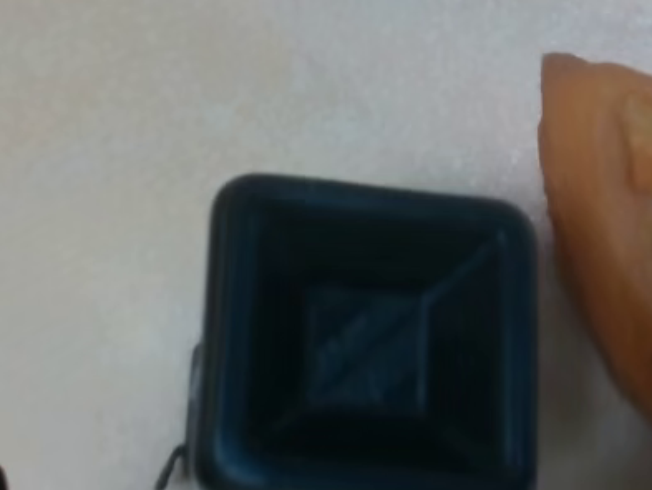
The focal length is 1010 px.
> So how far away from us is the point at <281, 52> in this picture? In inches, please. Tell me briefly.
Seen from the camera, the point at <281, 52> lies at a depth of 8.5 inches.
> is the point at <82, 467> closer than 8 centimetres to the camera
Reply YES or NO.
NO
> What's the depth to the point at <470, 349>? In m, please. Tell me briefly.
The point at <470, 349> is at a depth of 0.131 metres.
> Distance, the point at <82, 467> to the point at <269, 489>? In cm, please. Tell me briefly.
The Euclidean distance from the point at <82, 467> to the point at <269, 489> measures 8.8 centimetres.
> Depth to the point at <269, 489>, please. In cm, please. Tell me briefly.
The point at <269, 489> sits 11.8 centimetres from the camera.
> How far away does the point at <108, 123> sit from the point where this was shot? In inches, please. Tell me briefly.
Along the camera's viewing axis, the point at <108, 123> is 8.2 inches out.
